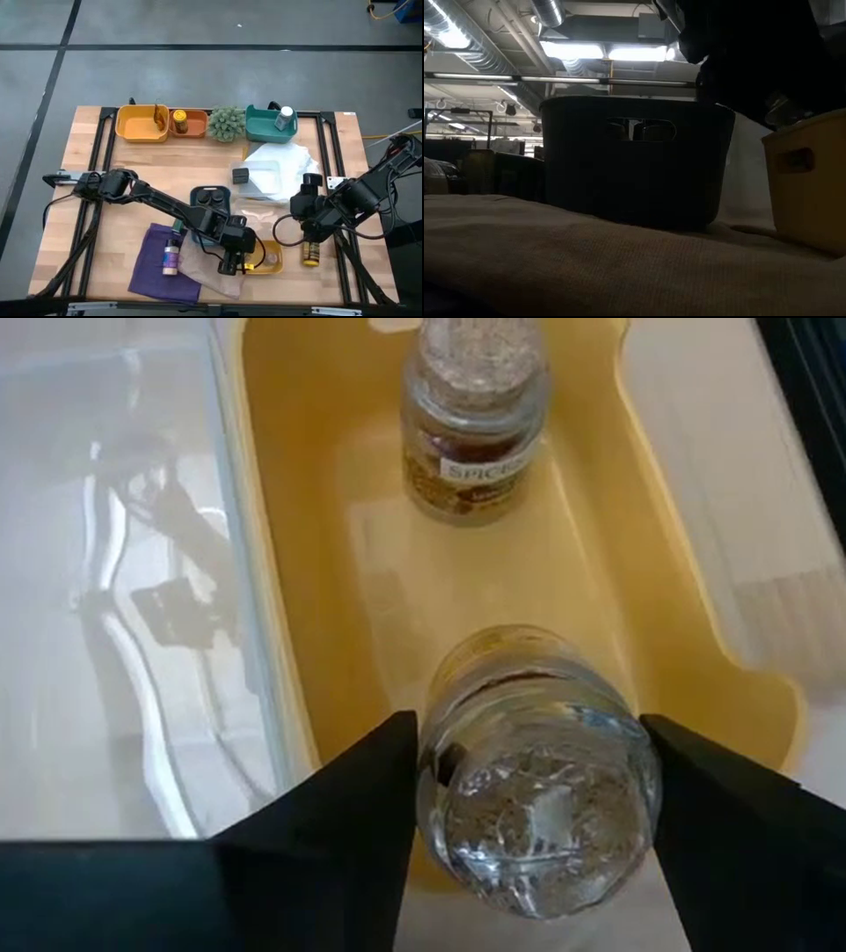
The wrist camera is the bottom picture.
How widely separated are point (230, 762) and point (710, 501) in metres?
0.18

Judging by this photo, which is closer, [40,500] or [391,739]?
[391,739]

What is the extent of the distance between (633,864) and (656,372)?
19.4 cm

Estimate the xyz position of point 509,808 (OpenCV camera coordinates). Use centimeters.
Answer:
(1.2, 2.4, 7.9)

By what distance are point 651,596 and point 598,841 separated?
0.338 ft

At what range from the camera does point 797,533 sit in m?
0.20

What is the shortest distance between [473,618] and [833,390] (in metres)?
0.17

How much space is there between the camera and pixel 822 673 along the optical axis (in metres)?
0.18

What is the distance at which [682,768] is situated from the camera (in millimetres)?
81

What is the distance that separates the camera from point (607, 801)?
0.08m

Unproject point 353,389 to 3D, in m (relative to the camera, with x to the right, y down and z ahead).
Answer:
(-0.021, -0.077, 0.180)

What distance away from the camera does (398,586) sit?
0.18 meters

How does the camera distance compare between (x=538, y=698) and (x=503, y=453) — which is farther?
(x=503, y=453)

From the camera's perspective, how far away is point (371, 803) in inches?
2.77

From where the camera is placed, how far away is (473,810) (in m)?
0.08

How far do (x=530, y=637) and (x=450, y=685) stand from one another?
0.065 feet

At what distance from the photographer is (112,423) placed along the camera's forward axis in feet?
0.65

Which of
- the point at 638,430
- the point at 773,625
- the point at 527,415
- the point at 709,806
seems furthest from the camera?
the point at 773,625

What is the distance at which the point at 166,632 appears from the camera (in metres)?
0.18

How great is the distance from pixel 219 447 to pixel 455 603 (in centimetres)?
9.6

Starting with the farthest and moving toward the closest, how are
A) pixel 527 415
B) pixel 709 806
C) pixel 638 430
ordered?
pixel 638 430 > pixel 527 415 > pixel 709 806

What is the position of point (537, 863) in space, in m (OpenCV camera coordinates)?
(0.016, 0.033, 0.081)
